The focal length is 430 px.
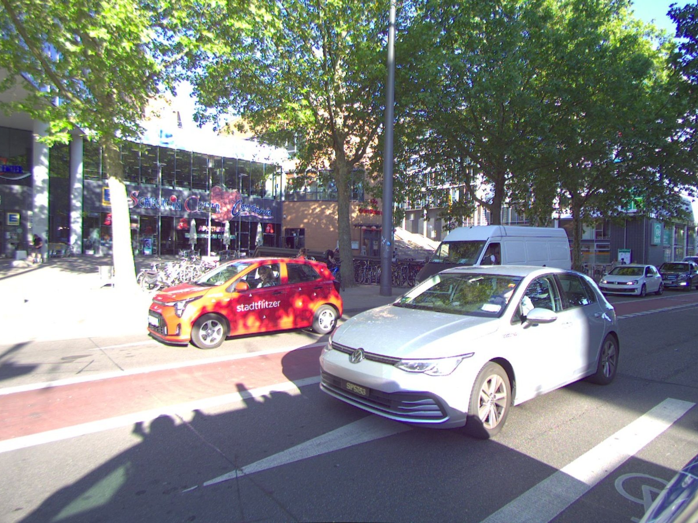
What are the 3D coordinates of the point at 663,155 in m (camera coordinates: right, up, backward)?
(18.57, 6.02, -25.69)

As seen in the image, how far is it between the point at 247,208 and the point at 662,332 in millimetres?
39253

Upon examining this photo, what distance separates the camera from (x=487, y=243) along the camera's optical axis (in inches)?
467

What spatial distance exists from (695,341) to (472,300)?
554cm

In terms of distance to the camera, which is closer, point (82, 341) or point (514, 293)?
point (514, 293)

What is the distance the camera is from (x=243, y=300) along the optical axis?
7451mm

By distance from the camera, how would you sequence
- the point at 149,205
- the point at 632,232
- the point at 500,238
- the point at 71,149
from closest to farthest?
the point at 500,238 < the point at 71,149 < the point at 149,205 < the point at 632,232

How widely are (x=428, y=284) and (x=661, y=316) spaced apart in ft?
32.4

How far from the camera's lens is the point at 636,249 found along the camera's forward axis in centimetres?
5287

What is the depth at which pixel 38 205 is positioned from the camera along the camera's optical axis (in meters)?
26.7

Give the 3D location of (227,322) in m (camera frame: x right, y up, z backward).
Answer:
(-2.05, -0.99, -7.27)

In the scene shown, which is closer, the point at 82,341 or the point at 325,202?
the point at 82,341

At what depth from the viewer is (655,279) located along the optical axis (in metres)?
20.0

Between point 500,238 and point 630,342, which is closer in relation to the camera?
point 630,342

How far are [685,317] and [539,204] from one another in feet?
93.8

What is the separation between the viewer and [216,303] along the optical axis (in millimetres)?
7136

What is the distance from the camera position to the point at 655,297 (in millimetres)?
18271

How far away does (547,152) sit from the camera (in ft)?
75.7

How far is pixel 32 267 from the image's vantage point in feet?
76.3

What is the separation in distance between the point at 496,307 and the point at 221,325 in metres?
4.67

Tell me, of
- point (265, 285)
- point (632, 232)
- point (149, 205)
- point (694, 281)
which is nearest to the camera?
point (265, 285)

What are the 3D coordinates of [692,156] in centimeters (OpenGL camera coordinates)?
(2081, 611, -2633)

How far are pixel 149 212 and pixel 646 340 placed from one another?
126ft
